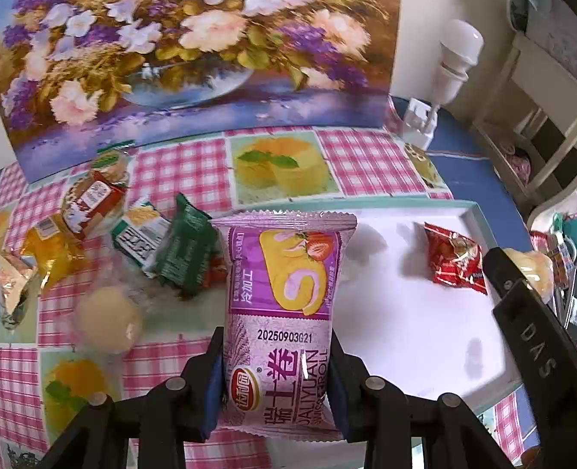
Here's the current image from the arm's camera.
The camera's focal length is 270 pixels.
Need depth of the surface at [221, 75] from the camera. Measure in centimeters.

Somewhere near 28.2 centimetres.

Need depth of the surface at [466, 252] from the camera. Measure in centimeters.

Somewhere near 21.8 centimetres.

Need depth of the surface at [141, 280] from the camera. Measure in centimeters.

Somewhere near 21.6 centimetres.

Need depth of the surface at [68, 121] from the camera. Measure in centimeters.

Somewhere near 25.1 centimetres.

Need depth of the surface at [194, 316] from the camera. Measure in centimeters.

Somewhere near 21.4 centimetres.

